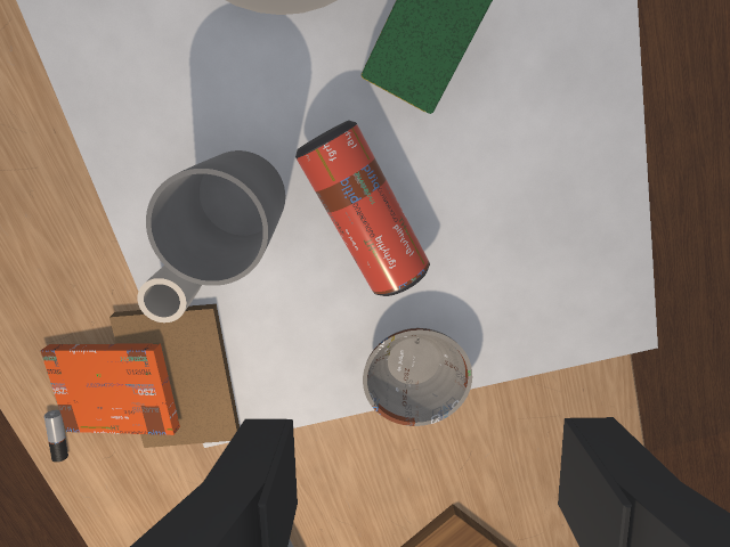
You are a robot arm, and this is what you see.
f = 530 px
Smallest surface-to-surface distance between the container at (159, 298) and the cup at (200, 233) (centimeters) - 3.5 cm
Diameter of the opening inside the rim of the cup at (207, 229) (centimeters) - 7.0 cm
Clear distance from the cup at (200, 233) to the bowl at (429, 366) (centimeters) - 13.0 cm
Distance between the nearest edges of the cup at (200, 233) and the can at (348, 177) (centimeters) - 2.2 cm
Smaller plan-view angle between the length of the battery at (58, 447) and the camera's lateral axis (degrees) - 87 degrees
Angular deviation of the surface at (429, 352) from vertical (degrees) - 89 degrees
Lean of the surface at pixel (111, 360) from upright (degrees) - 80 degrees
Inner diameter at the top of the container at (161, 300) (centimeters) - 2.8 cm
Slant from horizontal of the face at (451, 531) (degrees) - 0 degrees
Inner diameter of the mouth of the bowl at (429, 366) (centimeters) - 8.8 cm
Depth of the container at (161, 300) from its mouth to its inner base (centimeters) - 5.2 cm
